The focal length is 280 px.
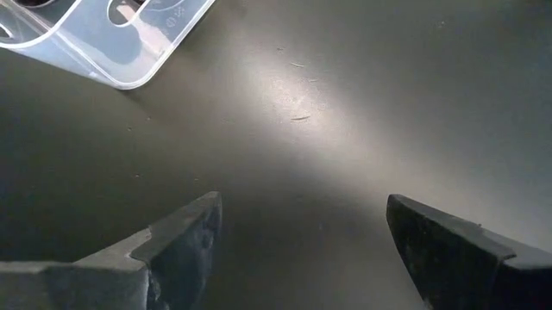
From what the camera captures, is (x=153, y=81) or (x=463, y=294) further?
(x=153, y=81)

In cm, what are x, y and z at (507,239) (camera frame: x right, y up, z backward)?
(5.7, -2.1, -6.9)

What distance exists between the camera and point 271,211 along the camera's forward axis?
192mm

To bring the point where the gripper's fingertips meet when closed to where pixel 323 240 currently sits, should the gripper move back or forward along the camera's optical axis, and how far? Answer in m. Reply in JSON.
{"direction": "forward", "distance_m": 0.079}

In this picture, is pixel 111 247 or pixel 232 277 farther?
pixel 232 277

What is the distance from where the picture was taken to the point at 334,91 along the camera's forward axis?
0.647 feet

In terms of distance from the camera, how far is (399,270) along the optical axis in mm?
184

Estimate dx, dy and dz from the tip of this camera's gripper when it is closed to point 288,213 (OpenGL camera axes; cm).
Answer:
(-0.5, -2.0, -8.2)

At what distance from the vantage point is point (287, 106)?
0.650ft

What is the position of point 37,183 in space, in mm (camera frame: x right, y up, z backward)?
(-178, -20, -202)

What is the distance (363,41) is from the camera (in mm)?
199

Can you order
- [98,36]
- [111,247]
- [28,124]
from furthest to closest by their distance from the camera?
[28,124] → [98,36] → [111,247]

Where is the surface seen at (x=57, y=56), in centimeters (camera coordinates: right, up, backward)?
(-10.7, 4.8, -13.3)

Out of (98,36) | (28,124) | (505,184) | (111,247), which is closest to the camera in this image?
(111,247)

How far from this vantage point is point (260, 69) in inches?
7.93

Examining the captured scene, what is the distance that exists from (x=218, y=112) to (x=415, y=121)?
0.452 ft

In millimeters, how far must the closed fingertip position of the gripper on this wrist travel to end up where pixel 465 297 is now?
56

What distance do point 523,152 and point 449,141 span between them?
4.8 centimetres

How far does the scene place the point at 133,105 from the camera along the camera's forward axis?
0.204 meters

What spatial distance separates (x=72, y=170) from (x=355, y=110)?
0.209 m

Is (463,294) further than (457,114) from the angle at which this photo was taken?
No

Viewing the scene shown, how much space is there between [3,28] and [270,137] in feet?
0.678

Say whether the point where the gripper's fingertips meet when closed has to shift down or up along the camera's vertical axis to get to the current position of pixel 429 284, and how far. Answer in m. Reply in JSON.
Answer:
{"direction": "down", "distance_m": 0.019}

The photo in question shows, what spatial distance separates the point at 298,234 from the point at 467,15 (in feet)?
0.643

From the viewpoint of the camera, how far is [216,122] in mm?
200

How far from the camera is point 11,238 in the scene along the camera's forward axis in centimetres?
20.0

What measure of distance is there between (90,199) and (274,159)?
0.136m
